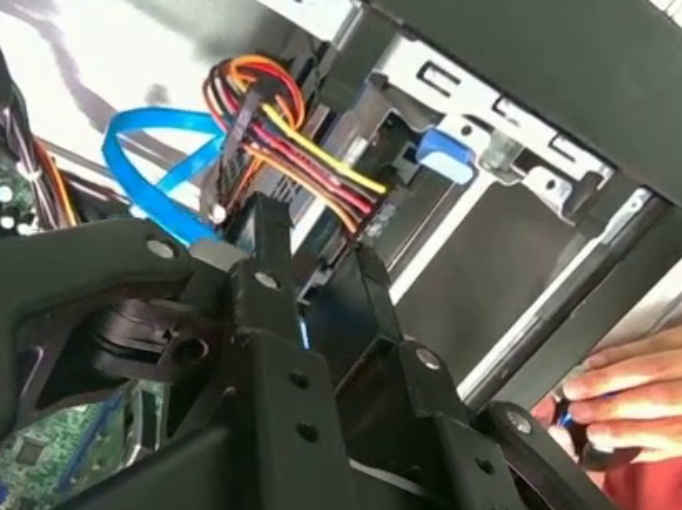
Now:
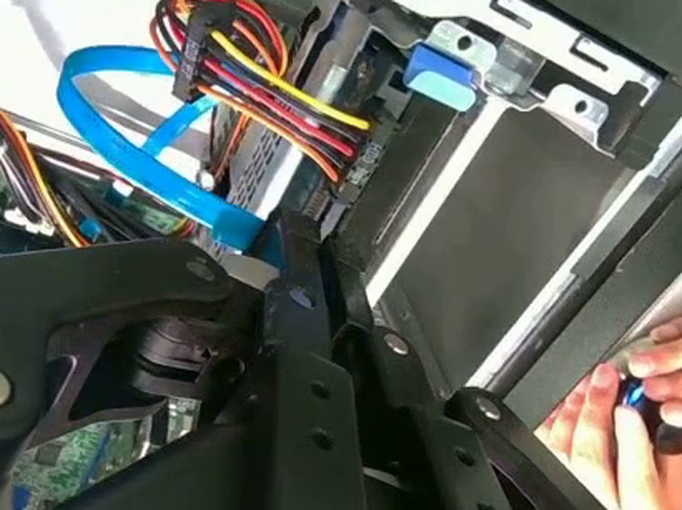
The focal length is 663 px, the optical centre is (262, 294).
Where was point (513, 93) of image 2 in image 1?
[498, 168]
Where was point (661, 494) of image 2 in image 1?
hidden
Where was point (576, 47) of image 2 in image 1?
[552, 143]
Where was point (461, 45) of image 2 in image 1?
[464, 132]
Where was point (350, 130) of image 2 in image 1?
[369, 192]
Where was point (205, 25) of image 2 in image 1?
[259, 100]
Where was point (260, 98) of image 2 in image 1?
[298, 161]
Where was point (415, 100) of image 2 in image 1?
[422, 171]
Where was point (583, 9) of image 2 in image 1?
[560, 117]
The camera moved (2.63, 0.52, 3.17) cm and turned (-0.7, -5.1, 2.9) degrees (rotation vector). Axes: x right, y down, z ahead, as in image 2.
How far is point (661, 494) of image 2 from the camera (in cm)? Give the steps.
In image 1: hidden, so can't triangulate
Depth by eye ≈ 41.9 cm
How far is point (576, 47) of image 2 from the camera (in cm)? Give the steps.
In image 1: (552, 143)
Lens distortion: small
Corrected for the turn = (552, 143) rotated by (0.7, 5.1, -2.9) degrees = (618, 111)
Parallax in y = 111 - 47 = 64 px
Pixels from centre = 111 - 294 = -183 px
Depth = (focal length * move down - pixels from centre * move ahead) / parallax = (663 * 0.52 - (-183) * 3.17) / 64 = (344.76 - (-580.11)) / 64 = 924.87 / 64 = 14.5 cm
